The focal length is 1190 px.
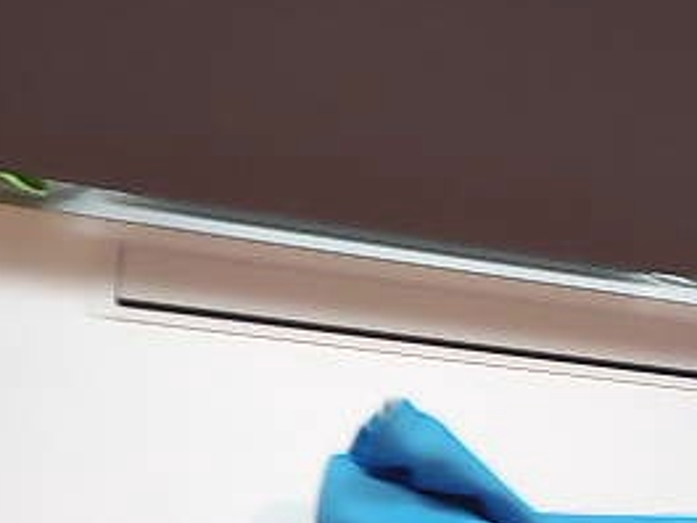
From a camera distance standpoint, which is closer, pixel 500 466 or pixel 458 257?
pixel 500 466

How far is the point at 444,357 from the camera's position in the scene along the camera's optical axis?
0.662 m

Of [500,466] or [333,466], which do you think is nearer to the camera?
[333,466]

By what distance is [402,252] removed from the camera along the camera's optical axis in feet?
2.677

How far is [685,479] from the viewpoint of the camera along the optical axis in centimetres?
57.3

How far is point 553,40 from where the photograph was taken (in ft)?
2.423

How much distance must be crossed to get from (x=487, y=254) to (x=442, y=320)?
0.106 m

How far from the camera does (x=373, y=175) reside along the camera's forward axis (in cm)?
76.2

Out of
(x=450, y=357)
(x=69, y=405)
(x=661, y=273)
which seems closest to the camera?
(x=69, y=405)

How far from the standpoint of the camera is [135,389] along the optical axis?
21.78 inches

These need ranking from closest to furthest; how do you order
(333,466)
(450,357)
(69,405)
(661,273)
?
(333,466) < (69,405) < (450,357) < (661,273)

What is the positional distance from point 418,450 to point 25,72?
399 millimetres

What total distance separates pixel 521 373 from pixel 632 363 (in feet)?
0.297

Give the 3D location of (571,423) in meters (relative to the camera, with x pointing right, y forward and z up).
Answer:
(0.116, 0.610, -0.084)

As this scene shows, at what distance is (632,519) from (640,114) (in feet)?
1.204

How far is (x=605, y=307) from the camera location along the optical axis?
79.7 cm

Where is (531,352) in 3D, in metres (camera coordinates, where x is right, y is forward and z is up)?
(0.107, 0.692, -0.053)

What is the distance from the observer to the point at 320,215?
770mm

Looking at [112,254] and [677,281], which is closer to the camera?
[112,254]

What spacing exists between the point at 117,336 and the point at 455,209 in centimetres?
26.3

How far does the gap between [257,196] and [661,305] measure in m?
0.292

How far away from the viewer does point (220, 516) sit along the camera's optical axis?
1.528 ft

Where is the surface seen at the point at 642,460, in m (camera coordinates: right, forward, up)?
(0.147, 0.584, -0.099)
